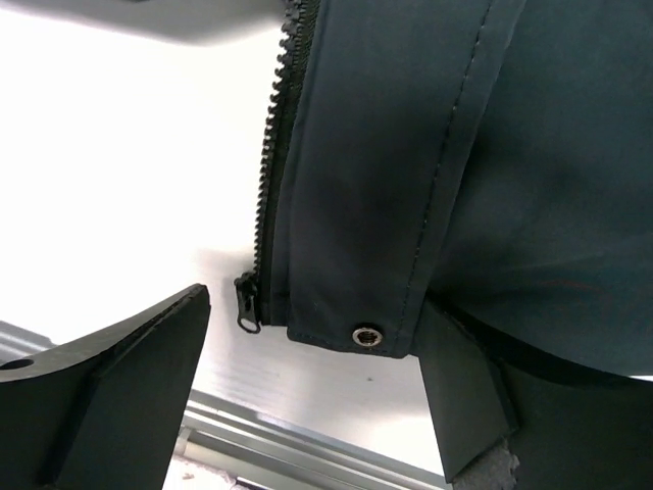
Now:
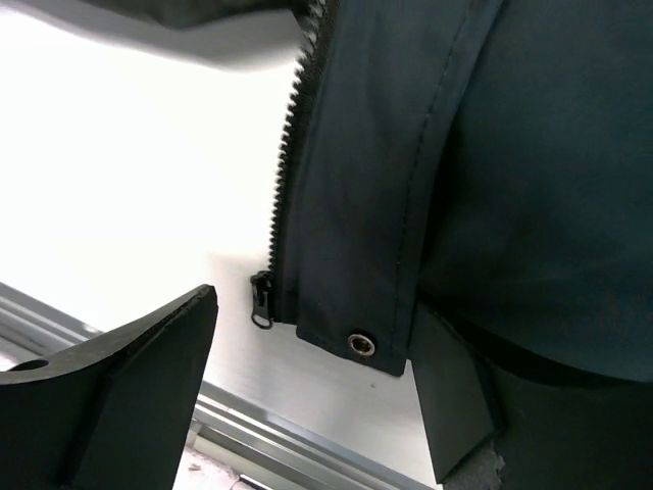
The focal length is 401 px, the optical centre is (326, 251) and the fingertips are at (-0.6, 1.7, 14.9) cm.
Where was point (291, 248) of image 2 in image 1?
[279, 248]
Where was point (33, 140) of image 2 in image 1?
out of view
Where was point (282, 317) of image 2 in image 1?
[270, 320]
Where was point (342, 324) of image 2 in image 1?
[344, 320]
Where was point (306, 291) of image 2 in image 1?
[299, 291]
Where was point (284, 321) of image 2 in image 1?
[273, 323]
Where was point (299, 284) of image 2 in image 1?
[290, 284]
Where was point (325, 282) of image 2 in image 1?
[323, 283]
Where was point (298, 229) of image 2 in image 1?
[287, 227]
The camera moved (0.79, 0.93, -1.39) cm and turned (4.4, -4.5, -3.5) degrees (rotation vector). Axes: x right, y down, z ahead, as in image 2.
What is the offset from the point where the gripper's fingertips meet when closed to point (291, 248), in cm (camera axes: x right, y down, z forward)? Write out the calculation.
Match in image 1: (279, 248)
Lens distortion: small
With the camera's turn undone = (279, 248) rotated by (-4.4, 4.5, 3.5) degrees = (310, 277)
Shift in y = 277 − 248 = 29 px
Pixels from centre = 277 − 251 = 26 px
Depth = (focal length × move down − pixels from centre × move ahead) / shift = (401 × 0.93 − 26 × (-1.39)) / 29 = (372.93 − (-36.14)) / 29 = 409.07 / 29 = 14.1 cm
Right of the camera = (x − centre x) × depth / focal length = (291 − 326) × 14.1 / 401 = -1.2 cm
Down from the camera = (y − centre y) × depth / focal length = (248 − 251) × 14.1 / 401 = -0.1 cm
Offset = (right, down, depth) − fingertips = (-1.2, -0.1, 14.1) − (-0.6, 1.7, 14.9) = (-0.6, -1.8, -0.8) cm
Between the fingers? maybe
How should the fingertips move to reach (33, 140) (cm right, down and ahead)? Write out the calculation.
Match in image 1: out of view, so can't triangulate
Estimated depth ≈ 17.4 cm
Right of the camera ≈ -12.9 cm
Down from the camera ≈ -4.9 cm
Offset = (right, down, depth) − fingertips = (-12.9, -4.9, 17.4) − (-0.6, 1.7, 14.9) = (-12.3, -6.6, 2.5) cm
Between the fingers? no
